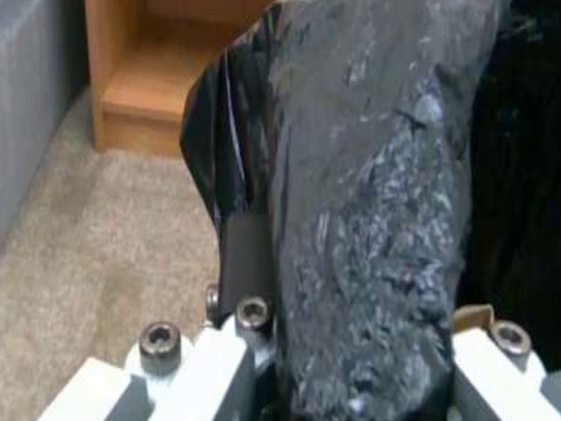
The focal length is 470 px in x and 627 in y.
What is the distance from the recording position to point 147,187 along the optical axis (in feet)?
2.27

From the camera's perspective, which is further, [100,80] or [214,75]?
[100,80]

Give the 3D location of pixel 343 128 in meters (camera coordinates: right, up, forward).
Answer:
(0.014, 0.014, 0.105)

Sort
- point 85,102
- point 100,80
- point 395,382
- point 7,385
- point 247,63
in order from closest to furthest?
point 395,382 < point 247,63 < point 7,385 < point 100,80 < point 85,102

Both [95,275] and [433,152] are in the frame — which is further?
[95,275]

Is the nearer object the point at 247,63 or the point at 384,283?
the point at 384,283

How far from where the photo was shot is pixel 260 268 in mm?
118

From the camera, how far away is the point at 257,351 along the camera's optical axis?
103mm

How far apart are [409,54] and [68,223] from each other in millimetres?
603

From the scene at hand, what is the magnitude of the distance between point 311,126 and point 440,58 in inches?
1.19

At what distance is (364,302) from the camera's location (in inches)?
3.59

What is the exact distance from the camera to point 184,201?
0.69 m

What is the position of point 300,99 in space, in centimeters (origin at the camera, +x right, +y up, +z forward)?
(0.5, 2.0, 11.6)

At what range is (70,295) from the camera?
1.791 feet

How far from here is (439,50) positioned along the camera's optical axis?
10.6 centimetres

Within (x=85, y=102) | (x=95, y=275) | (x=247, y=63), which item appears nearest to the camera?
(x=247, y=63)

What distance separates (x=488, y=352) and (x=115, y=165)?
0.69 m

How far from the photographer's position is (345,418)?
84mm

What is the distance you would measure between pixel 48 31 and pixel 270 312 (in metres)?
0.68

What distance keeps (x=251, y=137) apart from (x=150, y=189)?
0.57m

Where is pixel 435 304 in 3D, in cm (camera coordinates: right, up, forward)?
(2.9, -1.3, 9.1)

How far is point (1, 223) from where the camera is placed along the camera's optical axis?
561mm

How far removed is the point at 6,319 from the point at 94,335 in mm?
101
